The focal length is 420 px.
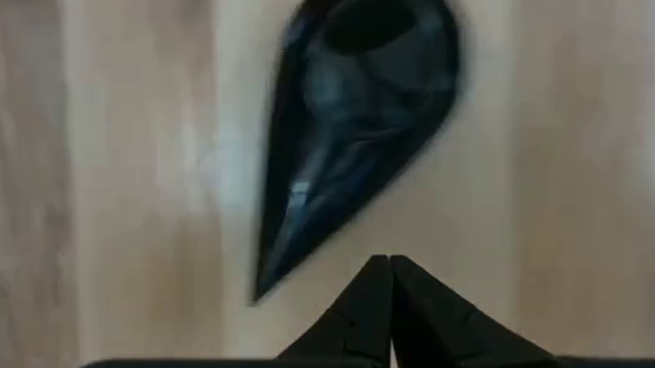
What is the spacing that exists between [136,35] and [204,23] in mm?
20

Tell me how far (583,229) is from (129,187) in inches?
5.59

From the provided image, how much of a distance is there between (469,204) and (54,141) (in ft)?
0.414

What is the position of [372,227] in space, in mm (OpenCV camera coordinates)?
(14, 14, 129)

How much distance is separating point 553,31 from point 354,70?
6.8 cm

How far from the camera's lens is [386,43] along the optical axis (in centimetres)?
11.1

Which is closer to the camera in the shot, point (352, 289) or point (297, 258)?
point (352, 289)

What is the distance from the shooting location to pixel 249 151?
12.8 cm

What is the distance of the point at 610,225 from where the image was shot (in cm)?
12.9

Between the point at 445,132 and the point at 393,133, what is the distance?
27 millimetres

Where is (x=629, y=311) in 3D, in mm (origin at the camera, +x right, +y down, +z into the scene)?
(100, 42, 129)

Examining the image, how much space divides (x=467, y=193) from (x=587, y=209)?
4.0cm

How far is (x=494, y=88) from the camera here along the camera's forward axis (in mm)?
128

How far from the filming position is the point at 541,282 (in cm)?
12.9

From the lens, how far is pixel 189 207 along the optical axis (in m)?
0.129

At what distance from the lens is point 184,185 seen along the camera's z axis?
12.8 cm

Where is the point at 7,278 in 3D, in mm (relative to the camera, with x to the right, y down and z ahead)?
(-96, 28, 129)

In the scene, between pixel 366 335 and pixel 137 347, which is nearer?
pixel 366 335

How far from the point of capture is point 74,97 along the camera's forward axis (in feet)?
0.420

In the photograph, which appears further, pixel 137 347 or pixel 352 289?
pixel 137 347

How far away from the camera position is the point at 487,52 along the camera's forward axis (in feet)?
0.419
